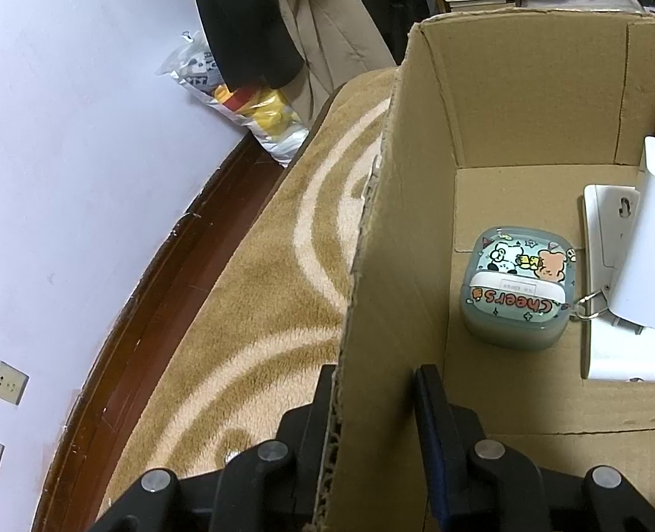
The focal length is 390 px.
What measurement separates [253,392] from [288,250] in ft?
0.360

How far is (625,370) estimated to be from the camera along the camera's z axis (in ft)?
0.410

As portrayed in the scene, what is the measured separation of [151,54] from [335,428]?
102.8 cm

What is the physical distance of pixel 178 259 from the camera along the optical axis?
1.033 meters

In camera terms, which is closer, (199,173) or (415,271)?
(415,271)

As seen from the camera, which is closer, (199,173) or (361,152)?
(361,152)

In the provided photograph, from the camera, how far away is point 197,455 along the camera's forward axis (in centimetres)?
20.9

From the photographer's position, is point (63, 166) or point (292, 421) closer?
point (292, 421)

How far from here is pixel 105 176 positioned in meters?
0.808

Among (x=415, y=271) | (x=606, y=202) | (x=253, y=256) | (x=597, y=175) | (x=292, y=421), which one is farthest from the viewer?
(x=253, y=256)

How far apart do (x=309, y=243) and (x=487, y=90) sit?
16.0cm

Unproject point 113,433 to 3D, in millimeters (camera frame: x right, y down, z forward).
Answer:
(-585, 433, 846)

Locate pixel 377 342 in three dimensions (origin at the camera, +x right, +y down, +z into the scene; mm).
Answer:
(12, 19, 92)

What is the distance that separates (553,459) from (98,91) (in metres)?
1.005

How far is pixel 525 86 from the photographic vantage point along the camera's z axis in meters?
0.174

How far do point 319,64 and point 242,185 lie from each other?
44.0 centimetres

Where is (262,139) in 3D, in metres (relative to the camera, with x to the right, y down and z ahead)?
(-0.186, -0.349, 1.025)

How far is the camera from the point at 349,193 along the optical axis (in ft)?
0.973

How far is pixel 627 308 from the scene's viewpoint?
0.116m

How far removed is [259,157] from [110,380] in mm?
796

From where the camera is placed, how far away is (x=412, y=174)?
130 mm

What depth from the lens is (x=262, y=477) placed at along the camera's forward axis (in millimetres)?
67

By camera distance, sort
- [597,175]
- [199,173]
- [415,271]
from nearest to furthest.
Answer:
[415,271] < [597,175] < [199,173]
